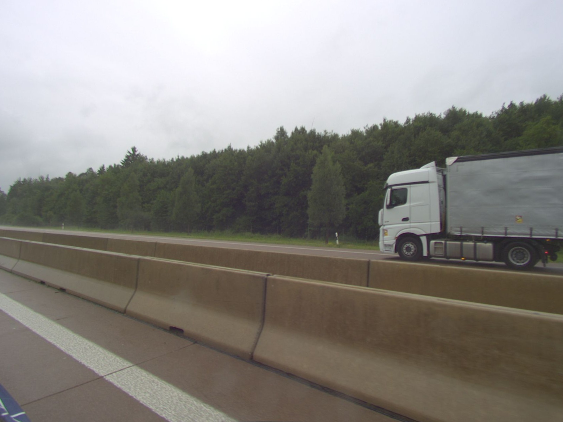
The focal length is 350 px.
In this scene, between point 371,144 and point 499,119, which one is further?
point 371,144

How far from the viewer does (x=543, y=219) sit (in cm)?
1180

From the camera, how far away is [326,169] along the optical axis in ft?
122

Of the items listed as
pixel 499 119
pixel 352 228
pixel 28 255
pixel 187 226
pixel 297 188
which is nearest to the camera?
pixel 28 255

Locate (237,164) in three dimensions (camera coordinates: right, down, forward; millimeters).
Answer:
(-8407, -8640, 66852)

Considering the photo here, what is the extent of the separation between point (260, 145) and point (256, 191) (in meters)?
13.0

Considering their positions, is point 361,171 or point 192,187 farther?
point 192,187

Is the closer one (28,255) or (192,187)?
(28,255)

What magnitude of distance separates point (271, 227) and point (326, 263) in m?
46.9

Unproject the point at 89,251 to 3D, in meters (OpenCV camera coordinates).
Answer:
(-6.38, 1.31, 11.45)

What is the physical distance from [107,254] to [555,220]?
14177mm

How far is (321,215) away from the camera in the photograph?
36648 mm

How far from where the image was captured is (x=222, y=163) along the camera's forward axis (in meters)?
74.1

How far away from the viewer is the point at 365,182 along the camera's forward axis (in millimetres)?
45392

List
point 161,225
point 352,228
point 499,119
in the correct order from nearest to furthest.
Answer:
point 499,119 → point 352,228 → point 161,225

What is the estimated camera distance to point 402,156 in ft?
153

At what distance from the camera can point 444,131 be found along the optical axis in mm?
51223

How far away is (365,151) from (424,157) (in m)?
8.45

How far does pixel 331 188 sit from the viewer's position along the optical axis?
1435 inches

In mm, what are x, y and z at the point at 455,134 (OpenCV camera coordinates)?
(21792, -9381, 45017)

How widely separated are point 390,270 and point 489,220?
4.32m

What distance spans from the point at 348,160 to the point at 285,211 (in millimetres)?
11456

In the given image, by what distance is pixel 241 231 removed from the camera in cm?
5820
